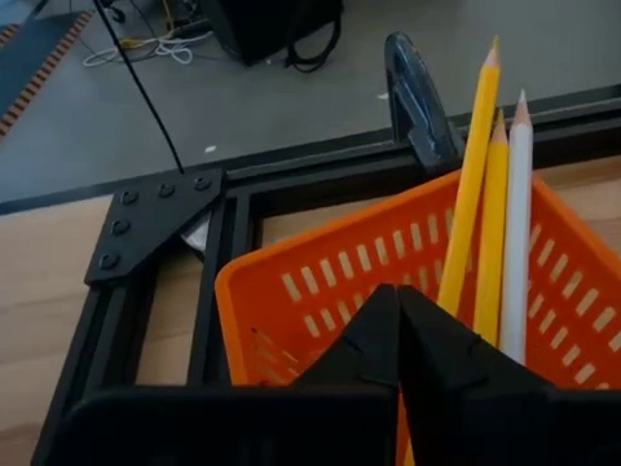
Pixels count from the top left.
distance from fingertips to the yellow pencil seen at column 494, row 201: 4.9cm
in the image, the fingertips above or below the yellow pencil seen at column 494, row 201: below
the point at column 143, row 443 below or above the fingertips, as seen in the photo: below
